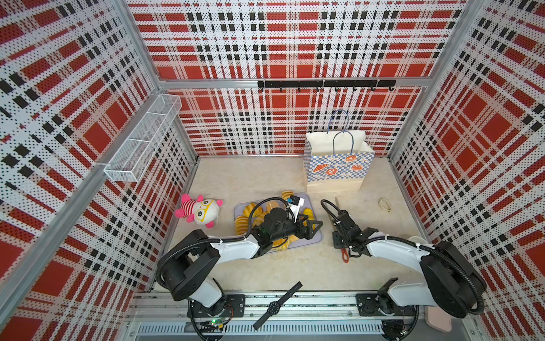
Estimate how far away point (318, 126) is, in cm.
113.8
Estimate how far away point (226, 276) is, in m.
0.82
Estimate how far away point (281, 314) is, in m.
0.74
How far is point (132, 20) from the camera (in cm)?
73.6
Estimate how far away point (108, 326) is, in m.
0.66
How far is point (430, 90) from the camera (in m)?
0.92
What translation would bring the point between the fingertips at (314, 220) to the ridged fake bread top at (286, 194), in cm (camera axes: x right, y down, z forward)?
-10.6, -8.1, 20.1
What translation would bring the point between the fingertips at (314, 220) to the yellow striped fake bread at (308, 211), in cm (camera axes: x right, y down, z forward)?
-0.8, -1.0, 14.4
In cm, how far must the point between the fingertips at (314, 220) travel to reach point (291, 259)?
19.7
